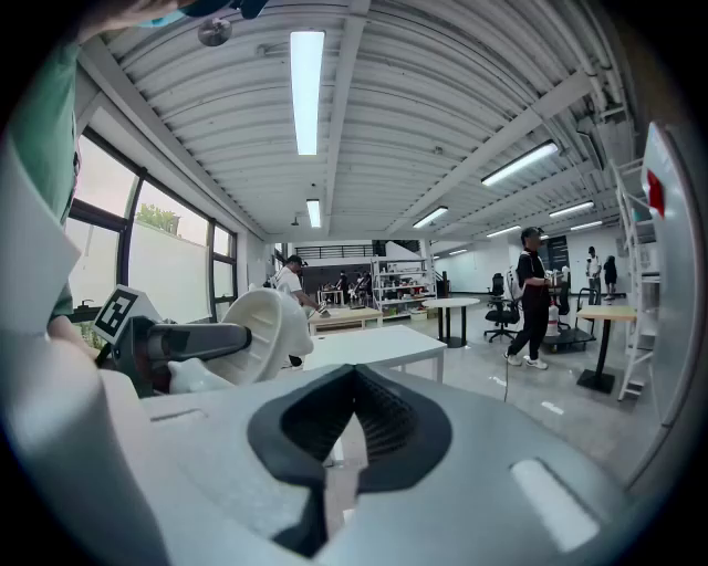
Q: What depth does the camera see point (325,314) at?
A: 6.9 ft
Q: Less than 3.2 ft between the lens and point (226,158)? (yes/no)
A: no
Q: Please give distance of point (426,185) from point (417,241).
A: 8.8 ft
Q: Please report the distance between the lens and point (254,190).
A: 7.6 ft
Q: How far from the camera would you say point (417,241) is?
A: 17.0 ft
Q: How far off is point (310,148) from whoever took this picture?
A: 4.3 ft
